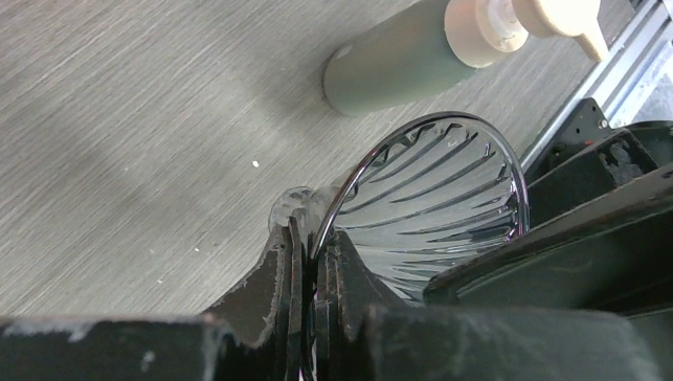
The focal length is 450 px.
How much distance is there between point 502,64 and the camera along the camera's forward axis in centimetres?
48.5

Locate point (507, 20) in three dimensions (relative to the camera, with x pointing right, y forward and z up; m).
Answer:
(0.095, 0.251, 0.095)

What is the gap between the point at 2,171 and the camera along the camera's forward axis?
284 millimetres

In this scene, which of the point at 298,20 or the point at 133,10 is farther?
the point at 298,20

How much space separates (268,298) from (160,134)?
10.90 inches

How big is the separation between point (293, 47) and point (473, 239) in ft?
0.832

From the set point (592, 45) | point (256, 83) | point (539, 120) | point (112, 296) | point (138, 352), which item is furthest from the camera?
point (539, 120)

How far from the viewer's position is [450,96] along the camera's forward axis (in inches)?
17.83

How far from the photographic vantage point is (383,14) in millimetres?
415

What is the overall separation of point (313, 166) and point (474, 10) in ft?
0.600

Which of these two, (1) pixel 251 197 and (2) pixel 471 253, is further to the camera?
(1) pixel 251 197

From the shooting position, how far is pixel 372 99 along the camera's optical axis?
34.8 cm

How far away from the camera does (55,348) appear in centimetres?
3.1

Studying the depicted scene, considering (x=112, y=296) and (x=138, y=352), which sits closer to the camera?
(x=138, y=352)

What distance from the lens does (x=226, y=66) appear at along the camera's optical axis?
13.75 inches

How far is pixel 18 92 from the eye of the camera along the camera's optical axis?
28.6 cm

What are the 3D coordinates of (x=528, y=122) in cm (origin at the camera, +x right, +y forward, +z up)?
(21.1, 50.3, 7.5)

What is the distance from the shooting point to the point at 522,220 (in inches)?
6.91

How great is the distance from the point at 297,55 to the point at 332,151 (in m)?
0.086

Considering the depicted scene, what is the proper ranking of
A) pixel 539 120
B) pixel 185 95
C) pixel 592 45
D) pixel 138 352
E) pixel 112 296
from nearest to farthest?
pixel 138 352, pixel 592 45, pixel 112 296, pixel 185 95, pixel 539 120

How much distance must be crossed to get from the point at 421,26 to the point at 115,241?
0.254 meters

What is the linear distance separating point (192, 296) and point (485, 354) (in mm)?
339

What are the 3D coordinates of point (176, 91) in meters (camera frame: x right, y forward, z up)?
(-0.120, 0.332, 0.074)
